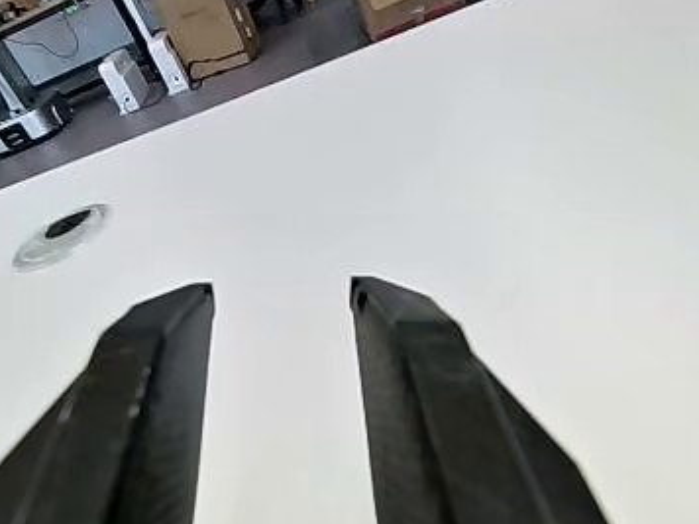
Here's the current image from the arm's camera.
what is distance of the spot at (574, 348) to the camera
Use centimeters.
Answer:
17.6 cm.
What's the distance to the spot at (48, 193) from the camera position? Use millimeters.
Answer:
Roughly 458 mm from the viewpoint.
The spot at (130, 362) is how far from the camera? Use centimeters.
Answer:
It's roughly 7.1 cm from the lens.
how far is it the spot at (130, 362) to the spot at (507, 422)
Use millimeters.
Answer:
Looks like 44 mm.
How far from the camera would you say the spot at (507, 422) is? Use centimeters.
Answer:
The camera is 6.7 cm from the spot at (507, 422).
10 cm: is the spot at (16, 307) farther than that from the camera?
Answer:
Yes
